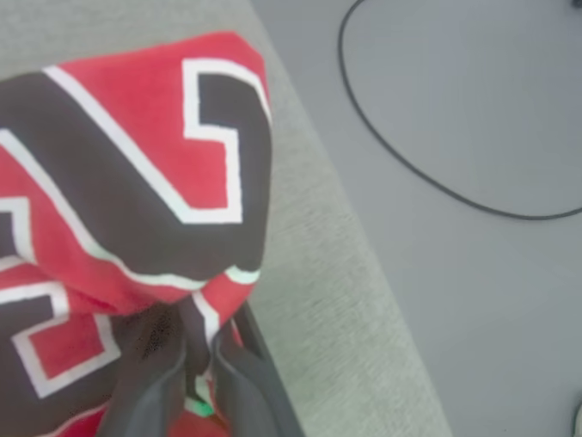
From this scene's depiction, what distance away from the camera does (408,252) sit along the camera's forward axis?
598 mm

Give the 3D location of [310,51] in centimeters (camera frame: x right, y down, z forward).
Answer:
(2.6, -23.5, 61.5)

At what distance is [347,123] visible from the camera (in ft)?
2.00

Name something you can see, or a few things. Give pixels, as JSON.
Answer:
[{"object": "floor", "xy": [458, 323]}]

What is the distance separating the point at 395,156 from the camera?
621mm

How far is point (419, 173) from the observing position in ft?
2.05

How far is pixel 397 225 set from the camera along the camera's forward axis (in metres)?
0.60

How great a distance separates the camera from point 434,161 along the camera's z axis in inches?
25.18

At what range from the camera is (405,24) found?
2.221 feet

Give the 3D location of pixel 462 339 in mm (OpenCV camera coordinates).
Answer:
(211, 152, 591)

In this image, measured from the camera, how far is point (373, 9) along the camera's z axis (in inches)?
26.14
